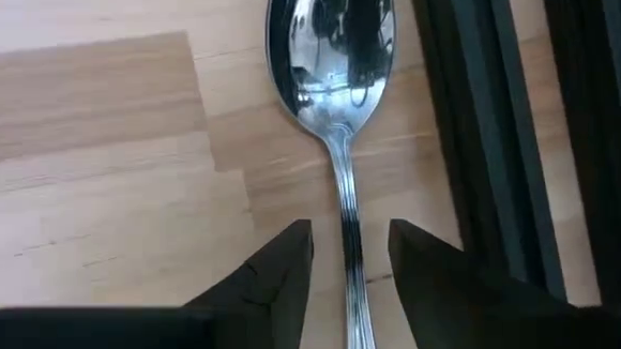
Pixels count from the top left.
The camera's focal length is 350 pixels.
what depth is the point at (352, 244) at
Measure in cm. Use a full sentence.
The estimated depth of the point at (352, 244) from the camera is 10.7 centimetres.

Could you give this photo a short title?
Utensil Between Gripper Fingers

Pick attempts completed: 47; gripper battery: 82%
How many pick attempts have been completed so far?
So far, 47 pick attempts have been completed.

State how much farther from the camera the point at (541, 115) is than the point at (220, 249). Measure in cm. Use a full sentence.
Compared with the point at (220, 249), the point at (541, 115) is farther from the lens by 2.2 centimetres.

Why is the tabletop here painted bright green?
It isn't green; it's light brown wood.

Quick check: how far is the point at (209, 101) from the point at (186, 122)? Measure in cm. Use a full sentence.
From the point at (209, 101) to the point at (186, 122) it is 0.9 centimetres.

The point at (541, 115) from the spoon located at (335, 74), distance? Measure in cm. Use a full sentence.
As the crow flies, the point at (541, 115) to the spoon located at (335, 74) is 7.9 centimetres.

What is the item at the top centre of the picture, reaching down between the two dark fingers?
A shiny metal spoon

